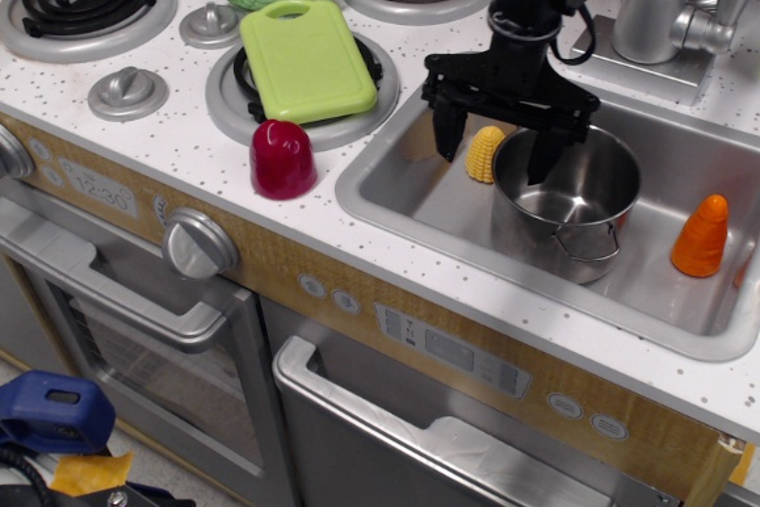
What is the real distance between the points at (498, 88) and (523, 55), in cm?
2.8
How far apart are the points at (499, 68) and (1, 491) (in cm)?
30.6
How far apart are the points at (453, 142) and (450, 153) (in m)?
0.009
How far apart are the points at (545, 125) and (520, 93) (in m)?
0.03
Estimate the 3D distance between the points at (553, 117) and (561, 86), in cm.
2.0
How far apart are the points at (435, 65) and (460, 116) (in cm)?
3.8
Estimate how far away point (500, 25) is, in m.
0.42
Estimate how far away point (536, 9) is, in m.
0.41
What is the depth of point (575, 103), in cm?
45.4
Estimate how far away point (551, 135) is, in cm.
46.3
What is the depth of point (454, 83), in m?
0.47
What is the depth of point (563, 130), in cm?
46.0
